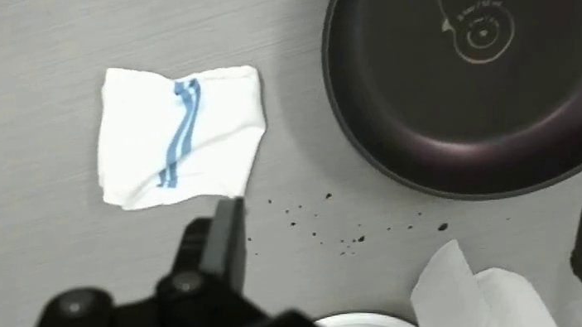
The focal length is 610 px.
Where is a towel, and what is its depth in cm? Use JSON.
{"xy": [181, 129], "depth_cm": 61.5}
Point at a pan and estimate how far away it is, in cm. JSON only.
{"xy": [505, 26], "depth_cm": 56.2}
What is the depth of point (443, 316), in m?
0.61
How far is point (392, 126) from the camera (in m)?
0.60
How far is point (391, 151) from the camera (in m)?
0.59
